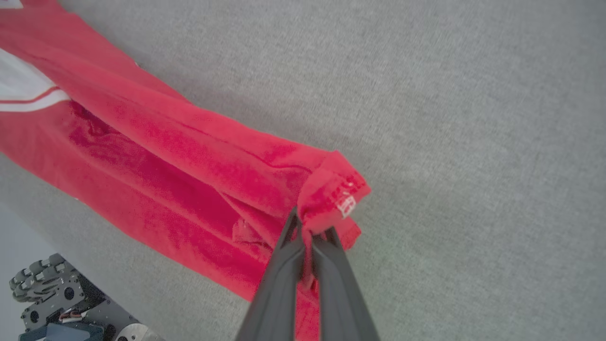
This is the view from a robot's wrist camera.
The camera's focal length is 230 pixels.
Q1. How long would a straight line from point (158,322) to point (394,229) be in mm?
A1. 223 millimeters

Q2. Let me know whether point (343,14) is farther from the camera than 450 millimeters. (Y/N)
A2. N

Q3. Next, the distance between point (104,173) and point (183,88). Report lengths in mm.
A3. 102 millimeters

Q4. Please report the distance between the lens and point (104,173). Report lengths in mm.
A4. 201 millimeters

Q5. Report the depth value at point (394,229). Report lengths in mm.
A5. 170 millimeters

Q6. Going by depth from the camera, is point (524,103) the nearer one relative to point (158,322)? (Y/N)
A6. Y

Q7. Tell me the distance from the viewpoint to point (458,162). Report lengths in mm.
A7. 169 millimeters

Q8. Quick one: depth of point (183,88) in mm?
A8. 209 millimeters

